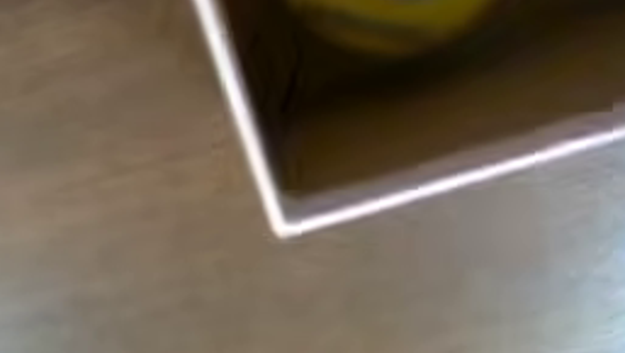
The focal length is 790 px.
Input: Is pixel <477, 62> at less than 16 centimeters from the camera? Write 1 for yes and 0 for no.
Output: 0
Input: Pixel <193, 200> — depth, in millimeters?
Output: 259 millimeters.
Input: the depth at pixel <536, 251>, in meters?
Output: 0.276 meters.
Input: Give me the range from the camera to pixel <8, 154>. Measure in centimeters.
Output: 24.9 centimeters.
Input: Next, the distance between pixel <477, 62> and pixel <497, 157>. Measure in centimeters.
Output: 8.8 centimeters.
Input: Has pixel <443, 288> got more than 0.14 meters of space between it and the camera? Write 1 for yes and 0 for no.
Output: 1
